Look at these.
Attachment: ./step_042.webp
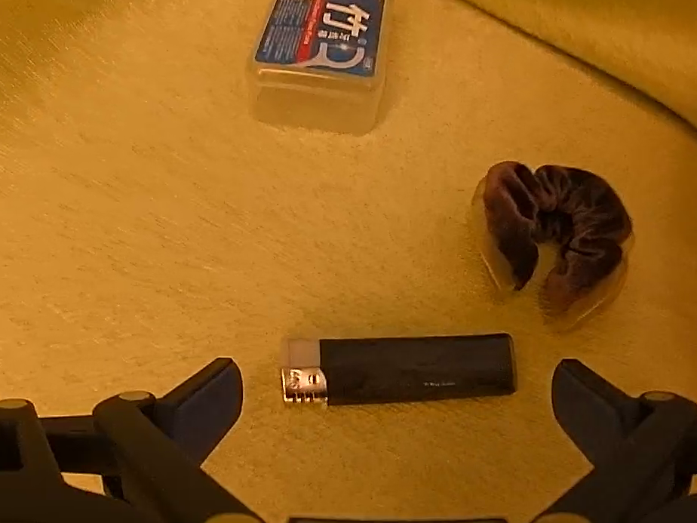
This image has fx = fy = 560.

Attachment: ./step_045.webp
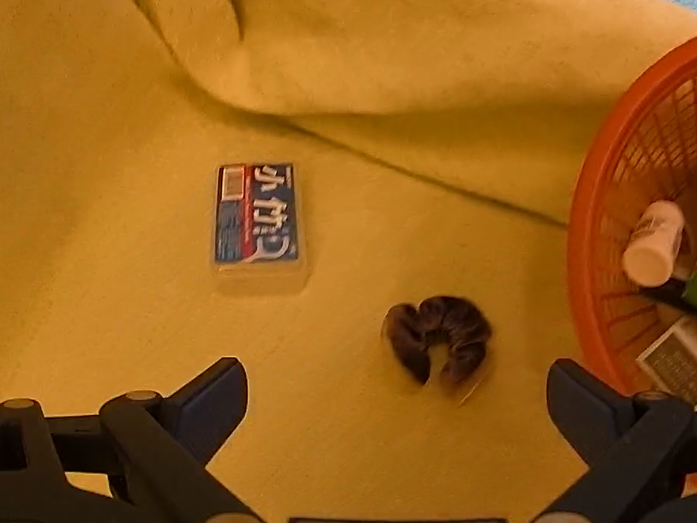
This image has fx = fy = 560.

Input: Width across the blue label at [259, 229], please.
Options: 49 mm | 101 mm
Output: 49 mm
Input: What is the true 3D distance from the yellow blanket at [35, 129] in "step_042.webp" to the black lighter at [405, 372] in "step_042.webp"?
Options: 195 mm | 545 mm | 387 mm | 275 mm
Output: 195 mm
